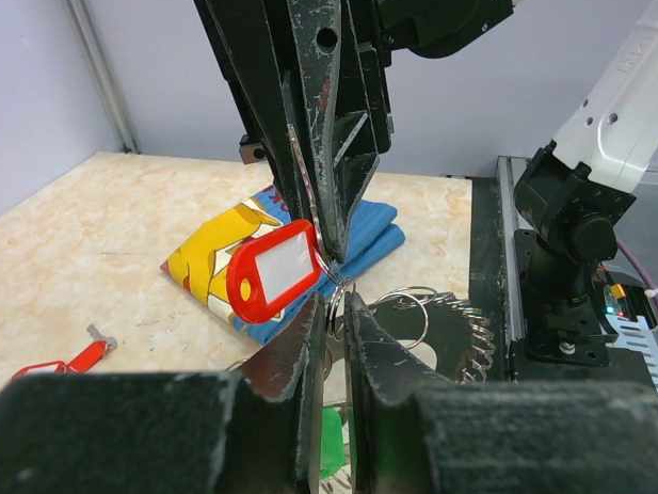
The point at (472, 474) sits 3 centimetres from the camera.
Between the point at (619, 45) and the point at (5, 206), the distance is 93 centimetres.
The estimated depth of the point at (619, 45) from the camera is 55 centimetres.
